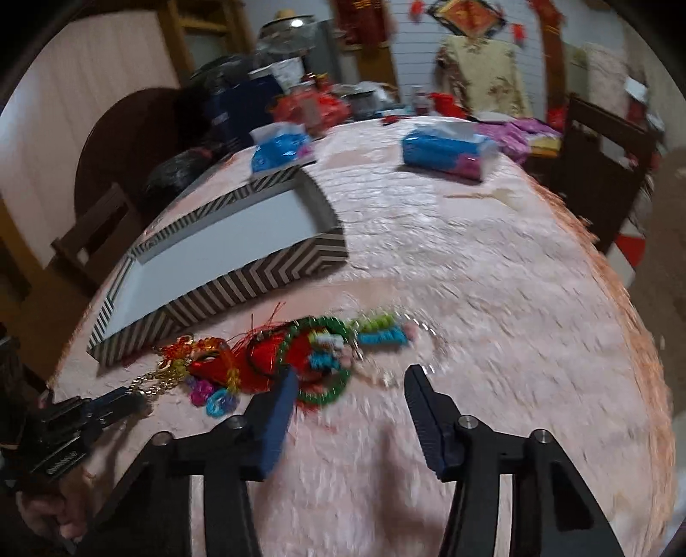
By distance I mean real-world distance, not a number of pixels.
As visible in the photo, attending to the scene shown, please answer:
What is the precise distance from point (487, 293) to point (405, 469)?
0.459 ft

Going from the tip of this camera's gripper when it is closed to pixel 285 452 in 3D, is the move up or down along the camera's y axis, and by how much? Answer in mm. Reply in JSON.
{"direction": "down", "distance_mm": 53}

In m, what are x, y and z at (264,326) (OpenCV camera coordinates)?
(-0.066, 0.018, 0.210)

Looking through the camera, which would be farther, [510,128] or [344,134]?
[510,128]

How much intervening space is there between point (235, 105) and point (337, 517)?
40.32 inches

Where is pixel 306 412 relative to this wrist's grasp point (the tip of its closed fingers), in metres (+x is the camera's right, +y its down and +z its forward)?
(-0.025, 0.031, 0.026)

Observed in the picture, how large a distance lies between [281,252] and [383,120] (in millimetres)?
654

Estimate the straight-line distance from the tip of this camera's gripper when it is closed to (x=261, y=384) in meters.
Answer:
0.072

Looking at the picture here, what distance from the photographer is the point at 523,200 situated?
0.852ft

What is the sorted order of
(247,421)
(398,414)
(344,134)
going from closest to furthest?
(247,421)
(398,414)
(344,134)

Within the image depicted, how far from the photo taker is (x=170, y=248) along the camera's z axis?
36.7cm

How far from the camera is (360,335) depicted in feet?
0.580

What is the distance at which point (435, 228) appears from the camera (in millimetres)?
250

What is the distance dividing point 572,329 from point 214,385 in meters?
0.276

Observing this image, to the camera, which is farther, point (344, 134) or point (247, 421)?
point (344, 134)

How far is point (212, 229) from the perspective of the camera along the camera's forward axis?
362 mm

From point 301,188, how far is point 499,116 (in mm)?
2562

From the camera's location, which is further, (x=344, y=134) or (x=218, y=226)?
(x=344, y=134)

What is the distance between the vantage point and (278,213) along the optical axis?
33.6cm

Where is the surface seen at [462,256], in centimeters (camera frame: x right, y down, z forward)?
(10.3, -4.3, 21.5)

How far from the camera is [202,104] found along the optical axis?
0.619 m

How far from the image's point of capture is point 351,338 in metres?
0.173

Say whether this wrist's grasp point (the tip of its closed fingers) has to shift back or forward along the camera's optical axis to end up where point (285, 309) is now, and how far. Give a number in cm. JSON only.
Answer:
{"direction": "forward", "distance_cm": 8.9}

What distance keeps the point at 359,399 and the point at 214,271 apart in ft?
0.748

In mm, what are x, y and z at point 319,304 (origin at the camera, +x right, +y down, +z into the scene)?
(-21, 0, 213)

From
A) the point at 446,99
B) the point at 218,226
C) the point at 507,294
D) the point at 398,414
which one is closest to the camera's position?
the point at 398,414

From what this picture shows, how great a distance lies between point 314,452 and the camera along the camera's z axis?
137 millimetres
